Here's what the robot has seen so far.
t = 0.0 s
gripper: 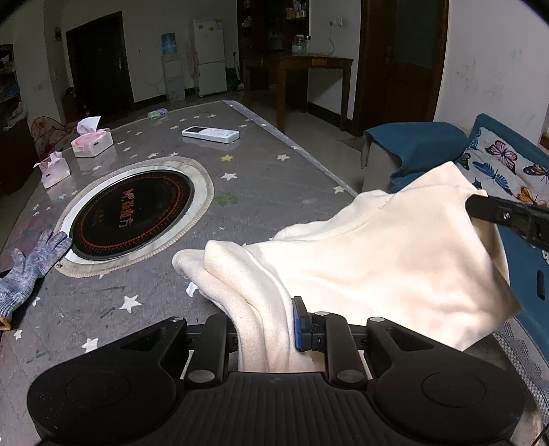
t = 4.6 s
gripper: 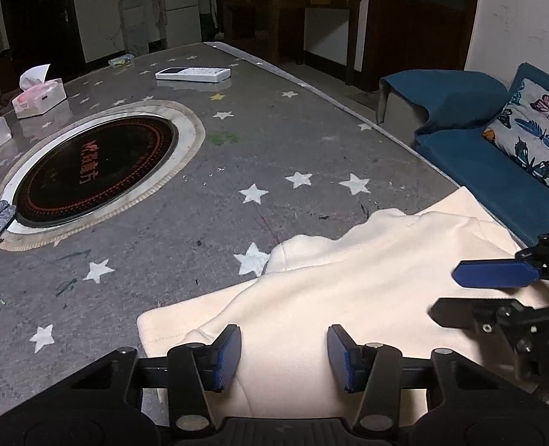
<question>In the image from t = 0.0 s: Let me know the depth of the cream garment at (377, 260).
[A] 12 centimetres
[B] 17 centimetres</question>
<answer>B</answer>
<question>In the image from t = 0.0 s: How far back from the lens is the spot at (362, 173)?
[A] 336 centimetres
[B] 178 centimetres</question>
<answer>B</answer>
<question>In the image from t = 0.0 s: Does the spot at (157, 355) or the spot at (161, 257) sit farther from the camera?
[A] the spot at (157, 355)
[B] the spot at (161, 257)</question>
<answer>B</answer>
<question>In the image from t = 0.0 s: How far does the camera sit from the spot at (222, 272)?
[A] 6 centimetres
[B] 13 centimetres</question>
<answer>B</answer>
